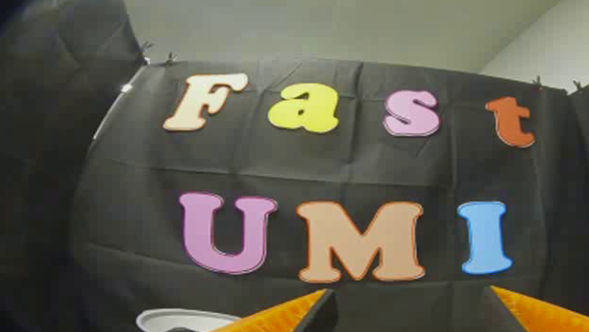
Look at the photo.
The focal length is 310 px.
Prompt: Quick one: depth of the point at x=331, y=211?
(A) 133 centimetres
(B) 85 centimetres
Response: B

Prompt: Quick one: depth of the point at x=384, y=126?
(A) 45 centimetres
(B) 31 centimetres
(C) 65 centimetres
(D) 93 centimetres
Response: D

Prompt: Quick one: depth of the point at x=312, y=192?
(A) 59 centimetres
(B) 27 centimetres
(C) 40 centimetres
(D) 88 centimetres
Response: D

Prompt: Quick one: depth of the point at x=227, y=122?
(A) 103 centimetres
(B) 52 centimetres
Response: A

